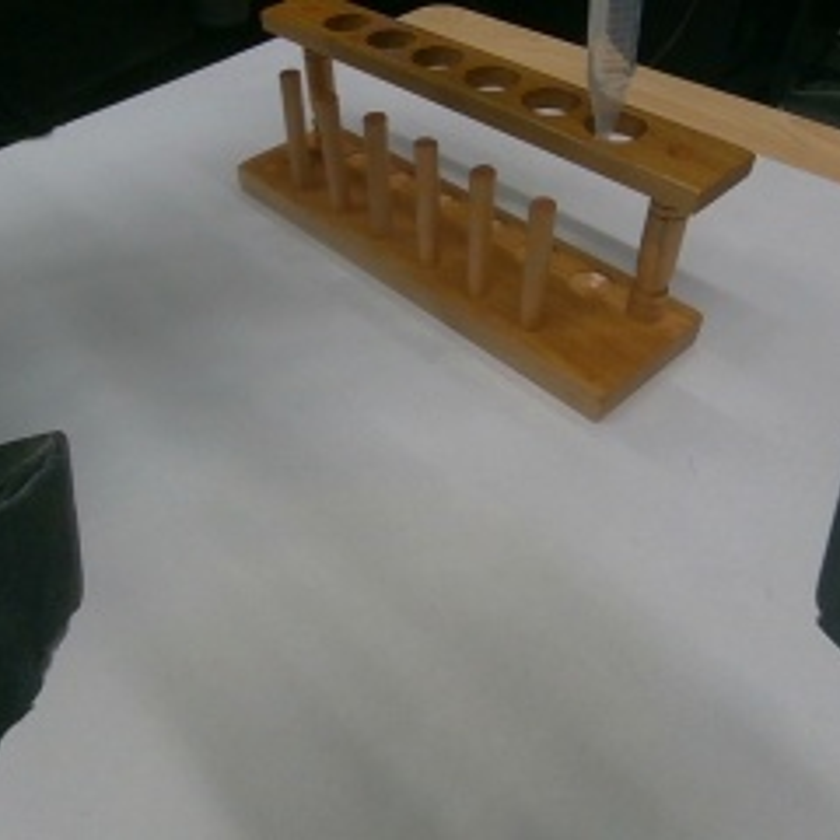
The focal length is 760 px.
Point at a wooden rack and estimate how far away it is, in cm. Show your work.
Location: (586, 323)
Opposite edges: (430, 308), (519, 69)
Size in the image = sqrt((519 - 430)^2 + (308 - 69)^2) = 255 px
True size: about 10.2 cm
Distance = focal length * true size / size in the image = 760 * 10.2 / 255 = 30.4 cm
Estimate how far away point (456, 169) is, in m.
0.423
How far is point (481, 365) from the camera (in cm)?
31.7
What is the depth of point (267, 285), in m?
0.363
